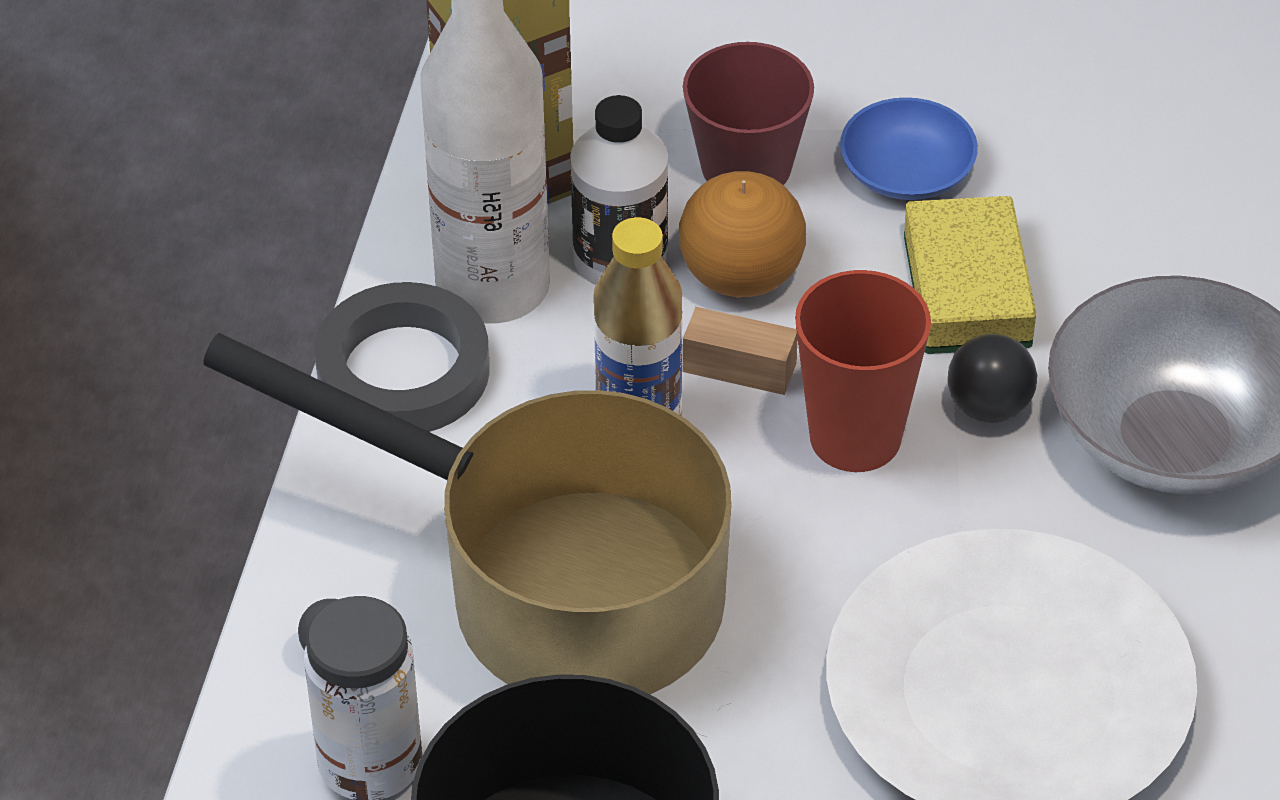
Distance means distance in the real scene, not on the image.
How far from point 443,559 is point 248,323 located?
128.7cm

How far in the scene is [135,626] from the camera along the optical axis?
3.127 m

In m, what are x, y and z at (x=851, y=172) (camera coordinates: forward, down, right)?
(2.314, -0.153, 0.142)

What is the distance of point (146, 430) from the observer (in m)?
3.281

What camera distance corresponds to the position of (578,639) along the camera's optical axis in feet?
6.552

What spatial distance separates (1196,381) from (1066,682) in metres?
0.259

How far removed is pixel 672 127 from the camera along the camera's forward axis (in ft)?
7.783

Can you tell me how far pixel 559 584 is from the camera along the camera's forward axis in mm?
2105

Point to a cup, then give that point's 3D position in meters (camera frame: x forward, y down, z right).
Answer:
(748, 108), at (2.349, -0.199, 0.074)

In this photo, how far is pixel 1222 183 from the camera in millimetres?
2334

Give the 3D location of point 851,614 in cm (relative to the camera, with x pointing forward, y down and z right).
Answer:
(206.9, 12.9, 12.7)

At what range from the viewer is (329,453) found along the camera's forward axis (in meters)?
2.181

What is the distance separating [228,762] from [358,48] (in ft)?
5.605

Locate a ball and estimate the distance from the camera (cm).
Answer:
[992, 378], 215.3 cm

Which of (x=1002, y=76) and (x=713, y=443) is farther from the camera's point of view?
(x=1002, y=76)

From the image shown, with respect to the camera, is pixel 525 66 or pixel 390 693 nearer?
pixel 390 693

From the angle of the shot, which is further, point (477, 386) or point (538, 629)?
point (477, 386)

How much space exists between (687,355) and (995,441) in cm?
20.5

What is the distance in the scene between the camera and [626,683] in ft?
6.681
